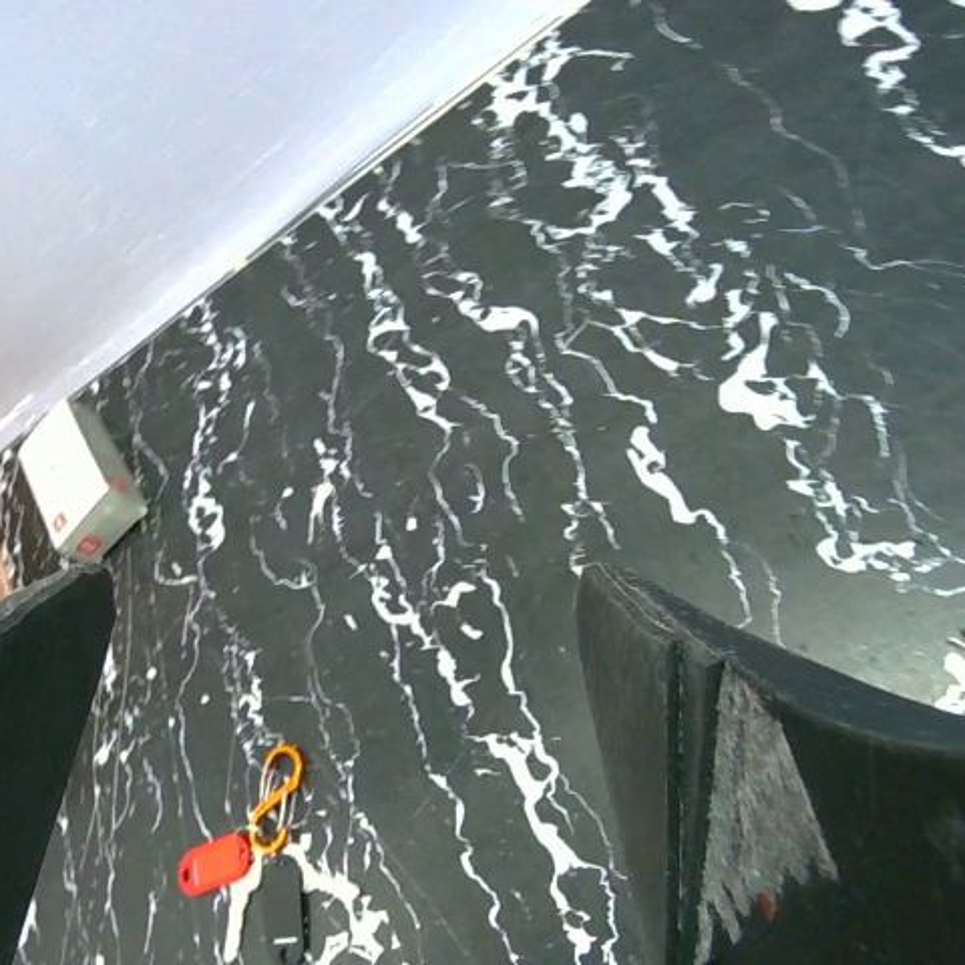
(1) Where is the red key located at (214, 865) left-right relative to the gripper fingers, and how far? Use mm.
Solution: Left: 78 mm
(2) Where is the black key located at (276, 915) left-right relative to the gripper fingers, and how far? Use mm.
Solution: Left: 44 mm
(3) Given the gripper's current pointing direction, how far ahead of the fingertips is the red key located at (214, 865)? Use mm.
Solution: Roughly 26 mm
